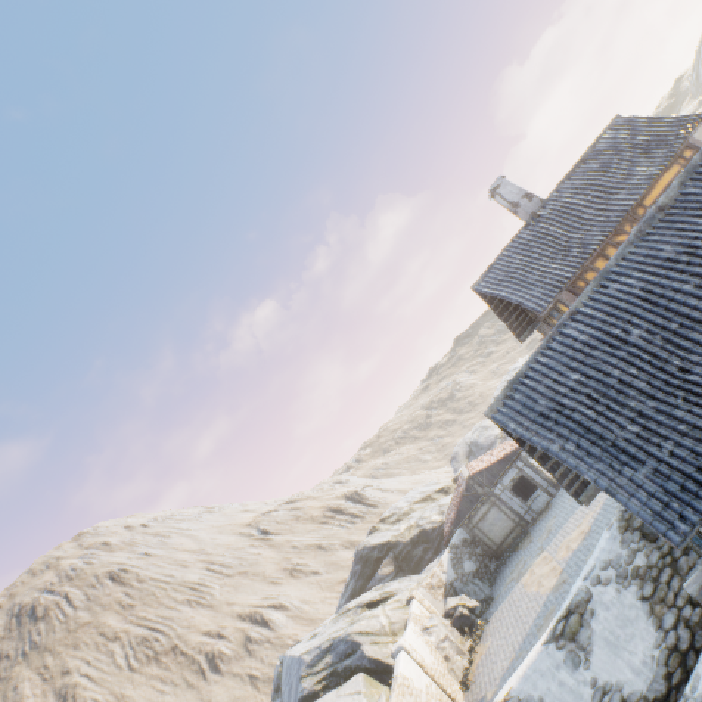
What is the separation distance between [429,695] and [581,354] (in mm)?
15062

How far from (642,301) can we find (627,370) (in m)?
1.56

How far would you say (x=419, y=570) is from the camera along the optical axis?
39534 millimetres

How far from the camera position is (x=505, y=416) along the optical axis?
9.54m

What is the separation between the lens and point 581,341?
9303 millimetres

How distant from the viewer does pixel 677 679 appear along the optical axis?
898cm

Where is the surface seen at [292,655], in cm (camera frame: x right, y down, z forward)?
(-336, 1758, 2825)

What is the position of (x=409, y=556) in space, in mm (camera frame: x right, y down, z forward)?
(4918, 17095, 40321)

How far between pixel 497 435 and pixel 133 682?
156 ft

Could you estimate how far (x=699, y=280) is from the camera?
8492 millimetres

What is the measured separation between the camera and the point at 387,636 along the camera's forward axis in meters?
24.3

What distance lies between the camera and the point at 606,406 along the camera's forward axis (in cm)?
831

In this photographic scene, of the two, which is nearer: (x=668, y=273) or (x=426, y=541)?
(x=668, y=273)

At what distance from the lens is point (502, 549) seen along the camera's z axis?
2876 centimetres

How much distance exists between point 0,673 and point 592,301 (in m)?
86.2

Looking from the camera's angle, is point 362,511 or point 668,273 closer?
point 668,273

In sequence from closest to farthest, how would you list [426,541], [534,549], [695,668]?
[695,668]
[534,549]
[426,541]

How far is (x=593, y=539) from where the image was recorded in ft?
63.2

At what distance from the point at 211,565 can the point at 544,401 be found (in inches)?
2809

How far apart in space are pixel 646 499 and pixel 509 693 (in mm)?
4793

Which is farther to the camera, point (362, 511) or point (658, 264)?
point (362, 511)

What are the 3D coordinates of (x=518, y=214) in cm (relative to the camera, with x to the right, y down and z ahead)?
(771, -634, 2139)

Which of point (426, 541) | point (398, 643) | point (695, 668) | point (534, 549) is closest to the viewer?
point (695, 668)
